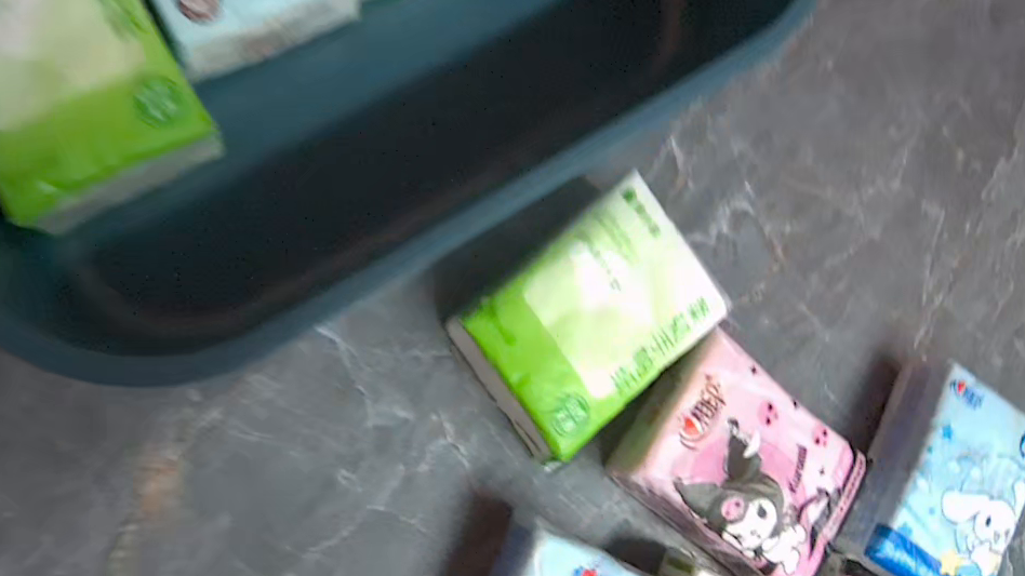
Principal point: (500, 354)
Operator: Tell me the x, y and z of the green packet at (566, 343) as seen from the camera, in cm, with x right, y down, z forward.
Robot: 2.0, -0.4, 21.4
